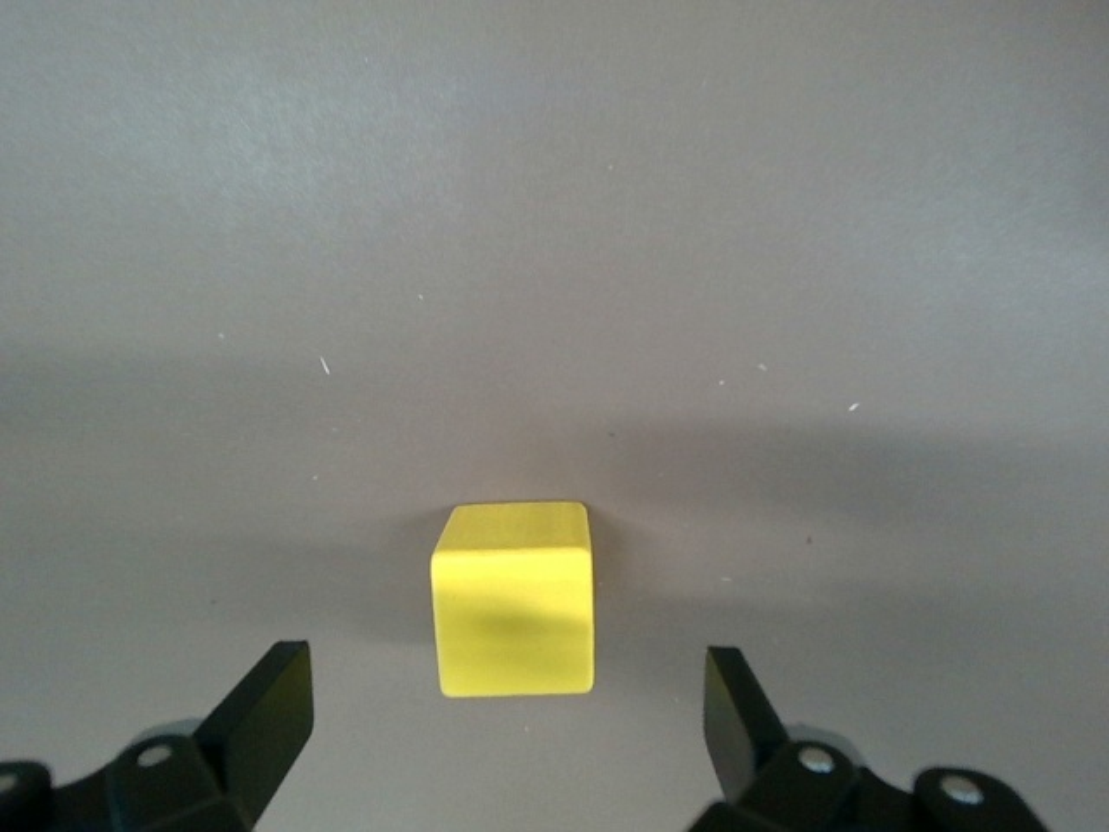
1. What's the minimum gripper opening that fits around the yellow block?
Approx. 1.9in
